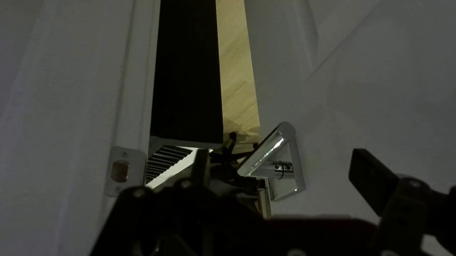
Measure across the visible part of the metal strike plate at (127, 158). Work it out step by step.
Actual size ~ 4.0 cm
Opposite edges: (107, 170), (143, 176)
Apparent size = sqrt((143 - 107)**2 + (176 - 170)**2) = 36 px
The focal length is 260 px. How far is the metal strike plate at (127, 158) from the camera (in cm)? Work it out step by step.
Depth = focal length * actual size / apparent size = 260 * 4.0 / 36 = 28.9 cm
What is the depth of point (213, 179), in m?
2.63
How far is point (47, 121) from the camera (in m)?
0.27
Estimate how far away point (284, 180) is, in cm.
32.8
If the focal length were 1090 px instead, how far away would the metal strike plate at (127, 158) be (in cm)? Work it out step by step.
Depth = focal length * actual size / apparent size = 1090 * 4.0 / 36 = 121.1 cm
